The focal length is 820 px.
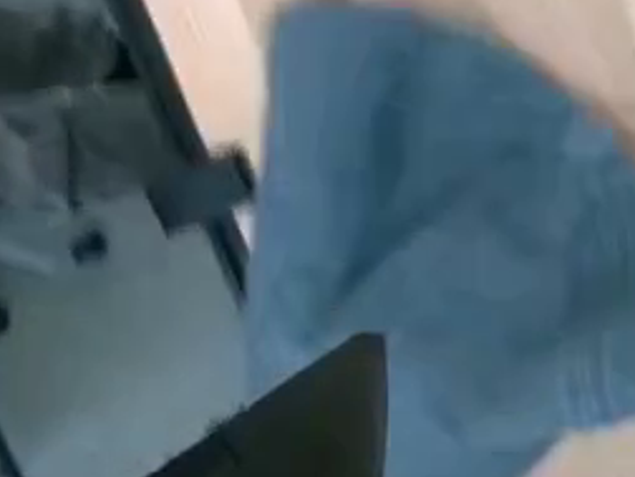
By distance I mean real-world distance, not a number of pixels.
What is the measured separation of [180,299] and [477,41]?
4.314 ft

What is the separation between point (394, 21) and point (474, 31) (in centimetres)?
2.8

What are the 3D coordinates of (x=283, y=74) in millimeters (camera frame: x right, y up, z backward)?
(-10, 56, -281)

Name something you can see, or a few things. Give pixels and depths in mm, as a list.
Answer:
- loose blue hat (464,281): 258 mm

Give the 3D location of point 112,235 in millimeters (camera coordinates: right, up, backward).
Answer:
(-366, 6, -1573)

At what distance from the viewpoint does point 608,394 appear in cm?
24.5

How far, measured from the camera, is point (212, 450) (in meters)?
0.073

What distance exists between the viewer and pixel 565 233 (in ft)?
0.814

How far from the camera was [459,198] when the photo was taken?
257 millimetres

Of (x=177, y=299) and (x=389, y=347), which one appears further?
(x=177, y=299)

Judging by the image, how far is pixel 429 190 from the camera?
26.4 cm

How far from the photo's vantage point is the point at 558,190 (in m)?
0.246

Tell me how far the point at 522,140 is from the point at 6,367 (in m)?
1.812

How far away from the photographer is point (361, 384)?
0.288 feet

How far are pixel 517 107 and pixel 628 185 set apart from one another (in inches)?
1.70

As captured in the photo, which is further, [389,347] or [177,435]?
[177,435]

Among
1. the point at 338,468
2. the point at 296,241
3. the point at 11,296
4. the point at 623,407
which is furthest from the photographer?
the point at 11,296

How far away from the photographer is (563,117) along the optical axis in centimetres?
24.7
